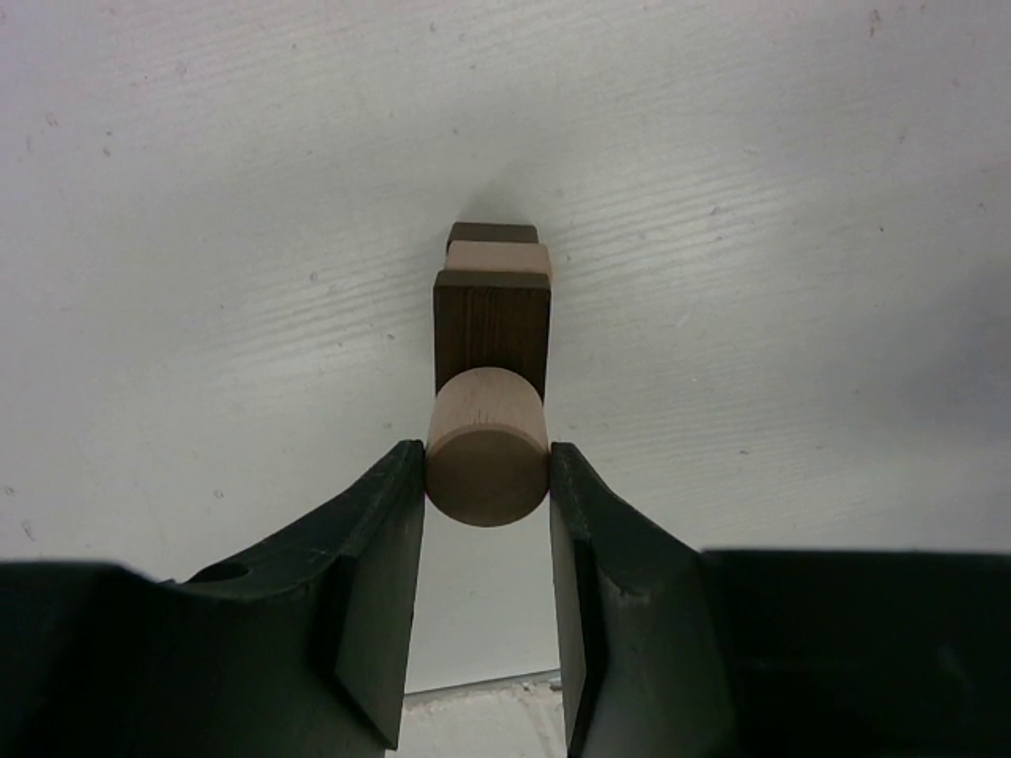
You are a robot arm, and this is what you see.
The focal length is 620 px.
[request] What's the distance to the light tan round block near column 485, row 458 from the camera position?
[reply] approx. 13.9 centimeters
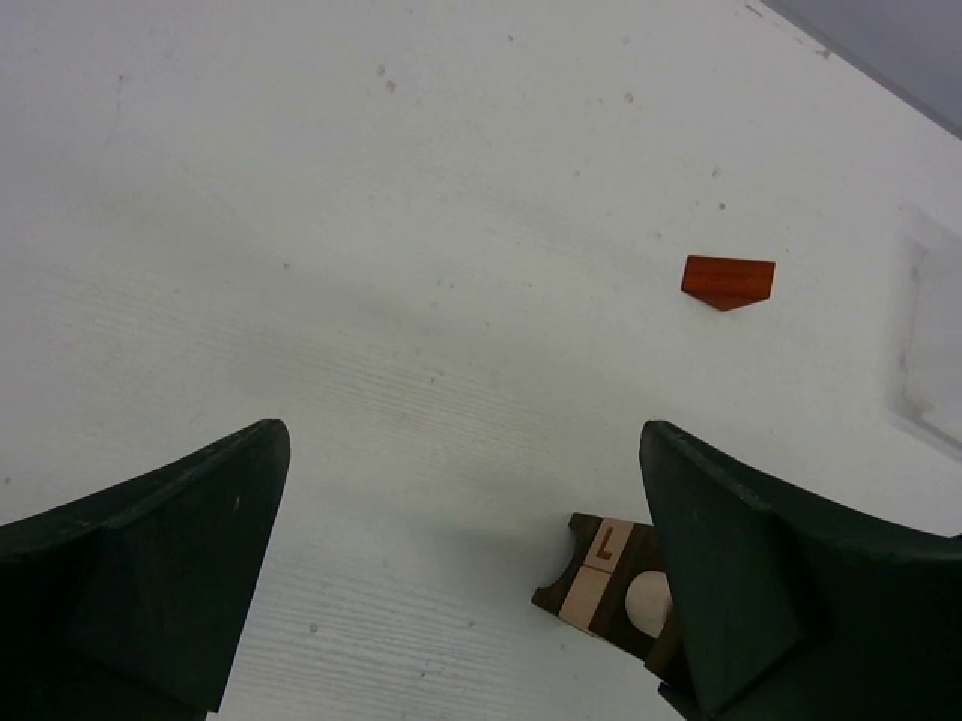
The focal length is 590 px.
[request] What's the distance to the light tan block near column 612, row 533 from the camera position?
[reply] approx. 32.0 centimeters
